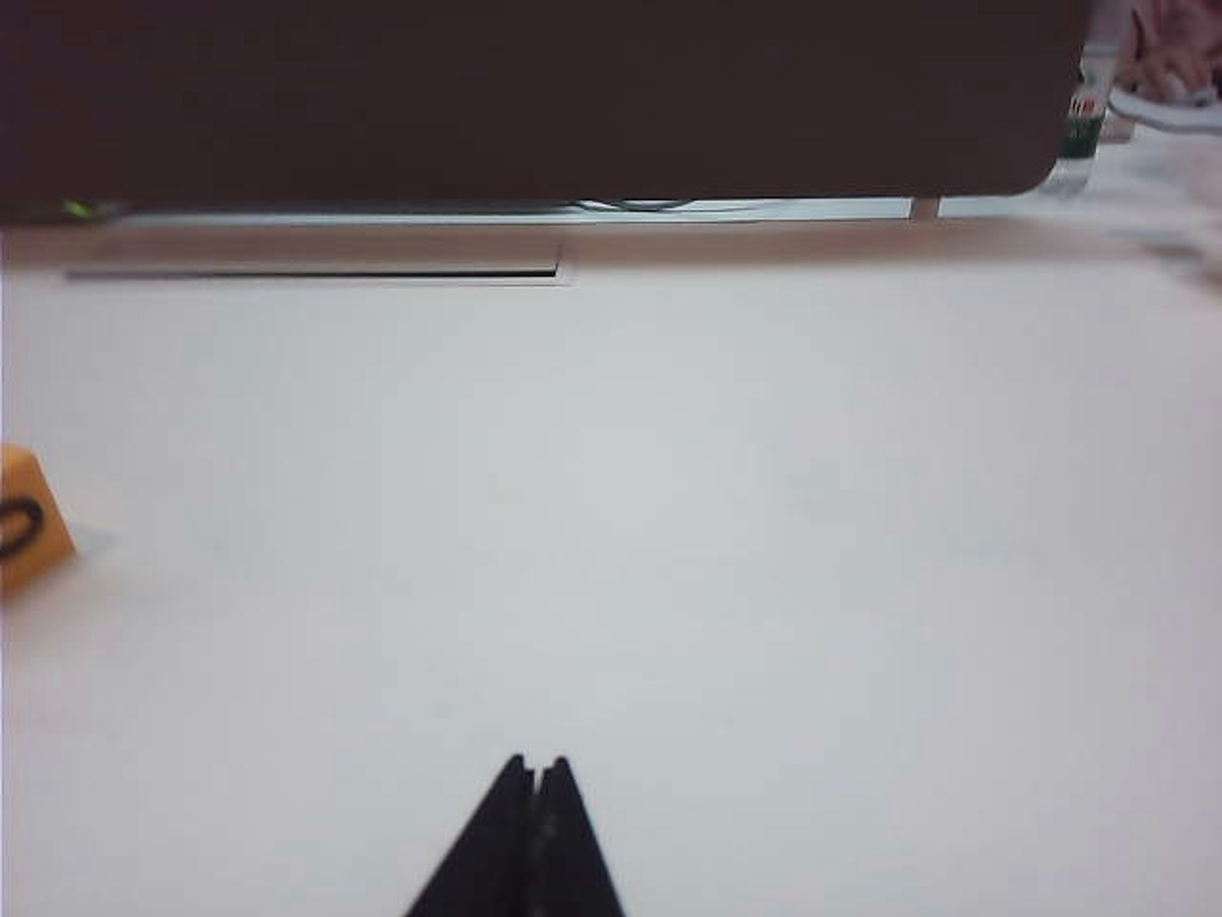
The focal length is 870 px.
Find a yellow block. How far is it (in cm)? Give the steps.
Location: (25, 530)
Edges: (38, 461), (38, 579)
Apparent span = 579 - 461 = 118 px
Actual span ≈ 5.0 cm
Distance from the camera = focal length · actual span / apparent span = 870 · 5.0 / 118 = 36.9 cm
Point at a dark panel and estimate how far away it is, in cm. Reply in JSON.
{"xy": [533, 94], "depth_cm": 68.4}
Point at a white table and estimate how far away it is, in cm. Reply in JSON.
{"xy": [764, 537], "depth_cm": 36.9}
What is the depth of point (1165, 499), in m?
0.388
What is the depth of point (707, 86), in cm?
67.8
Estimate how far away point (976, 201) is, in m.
0.782
